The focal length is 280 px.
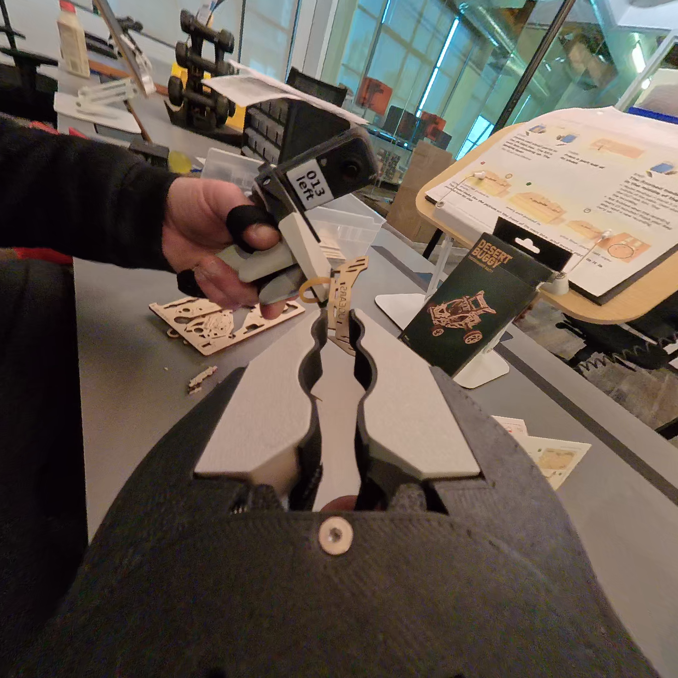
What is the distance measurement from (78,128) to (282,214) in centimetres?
80.6

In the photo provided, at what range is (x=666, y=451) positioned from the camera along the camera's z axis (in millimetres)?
466

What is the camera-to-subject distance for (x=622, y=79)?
3.382m

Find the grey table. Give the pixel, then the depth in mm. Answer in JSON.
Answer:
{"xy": [139, 367], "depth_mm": 253}

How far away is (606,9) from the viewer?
2693 mm

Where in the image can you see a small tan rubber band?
[311, 290]

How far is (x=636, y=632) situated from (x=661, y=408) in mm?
3195

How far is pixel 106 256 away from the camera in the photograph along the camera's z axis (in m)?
0.235

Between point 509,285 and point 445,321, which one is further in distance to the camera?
point 445,321

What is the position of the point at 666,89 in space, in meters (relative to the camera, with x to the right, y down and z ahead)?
(1.286, -0.980, 1.118)

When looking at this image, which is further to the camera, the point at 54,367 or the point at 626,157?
the point at 626,157

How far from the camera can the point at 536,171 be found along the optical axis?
1.339ft

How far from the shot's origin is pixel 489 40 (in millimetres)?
4683

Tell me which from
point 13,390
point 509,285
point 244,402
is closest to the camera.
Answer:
point 244,402

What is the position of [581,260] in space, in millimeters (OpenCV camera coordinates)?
(271, -88, 317)

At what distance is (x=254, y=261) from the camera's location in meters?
0.194

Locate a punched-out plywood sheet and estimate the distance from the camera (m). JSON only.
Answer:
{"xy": [220, 322], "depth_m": 0.325}

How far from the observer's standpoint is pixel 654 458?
0.434 metres

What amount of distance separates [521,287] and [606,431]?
0.325m

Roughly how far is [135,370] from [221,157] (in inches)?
18.09
